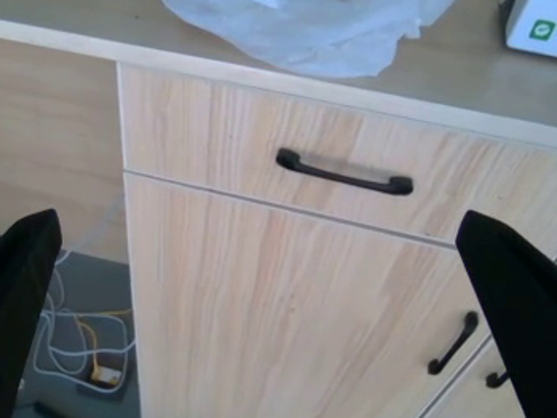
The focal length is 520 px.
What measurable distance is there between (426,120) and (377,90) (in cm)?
4.9

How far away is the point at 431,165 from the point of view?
49.8 cm

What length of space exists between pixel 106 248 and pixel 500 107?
44.82 inches

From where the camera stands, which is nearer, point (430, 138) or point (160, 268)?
point (430, 138)

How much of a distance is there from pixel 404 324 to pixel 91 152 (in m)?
0.815

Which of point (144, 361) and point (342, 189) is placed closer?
point (342, 189)

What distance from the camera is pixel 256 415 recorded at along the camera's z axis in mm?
894

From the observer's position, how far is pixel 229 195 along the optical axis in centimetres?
56.2

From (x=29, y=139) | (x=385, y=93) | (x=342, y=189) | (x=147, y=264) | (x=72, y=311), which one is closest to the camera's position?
(x=385, y=93)

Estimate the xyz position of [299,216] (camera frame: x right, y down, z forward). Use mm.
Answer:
(21, 8, 564)

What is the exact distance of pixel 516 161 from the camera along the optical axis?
483mm

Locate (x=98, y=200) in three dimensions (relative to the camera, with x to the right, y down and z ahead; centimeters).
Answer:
(-44.1, -2.1, 127.1)

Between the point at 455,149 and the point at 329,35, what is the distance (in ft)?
0.505

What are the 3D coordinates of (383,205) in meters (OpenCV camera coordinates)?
(0.102, -0.003, 0.538)

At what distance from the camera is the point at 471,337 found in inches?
25.46

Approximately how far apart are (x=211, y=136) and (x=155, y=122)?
57 mm

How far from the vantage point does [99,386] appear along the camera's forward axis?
1184 millimetres

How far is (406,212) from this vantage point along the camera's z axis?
0.539 meters

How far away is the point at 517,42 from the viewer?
21.36 inches

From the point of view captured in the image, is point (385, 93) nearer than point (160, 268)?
Yes

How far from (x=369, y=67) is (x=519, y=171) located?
0.162m

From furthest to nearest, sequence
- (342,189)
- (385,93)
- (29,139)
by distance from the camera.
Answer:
(29,139) → (342,189) → (385,93)

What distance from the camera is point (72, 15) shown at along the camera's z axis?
490mm
